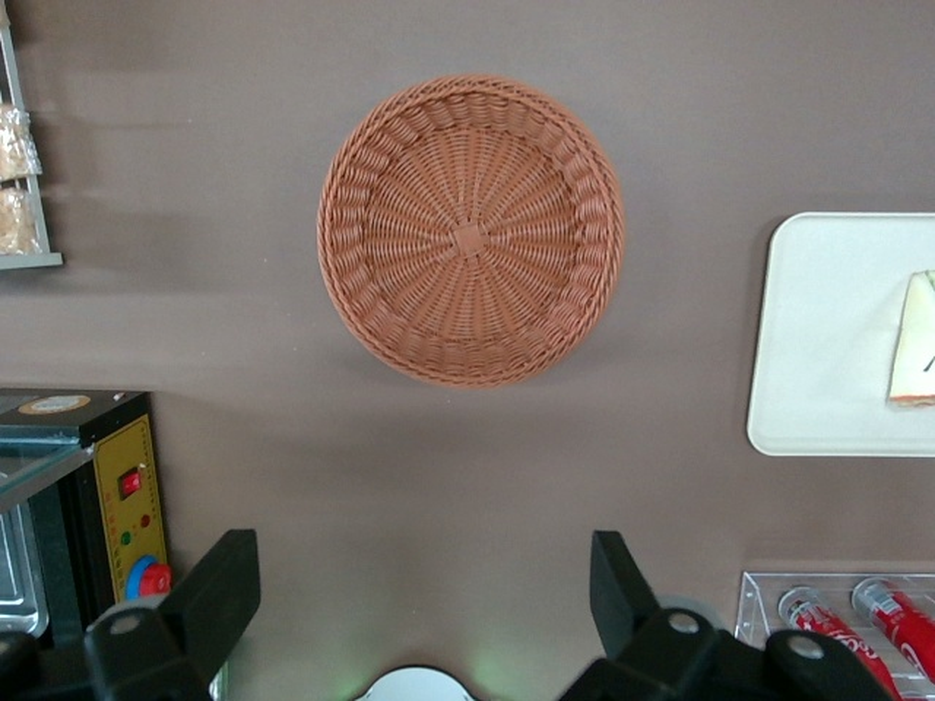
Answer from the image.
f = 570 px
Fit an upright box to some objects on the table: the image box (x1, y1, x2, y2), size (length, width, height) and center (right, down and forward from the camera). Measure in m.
- round wicker basket: [318, 74, 624, 387]; [0.286, 0.285, 0.049]; [0.002, -0.111, 0.569] m

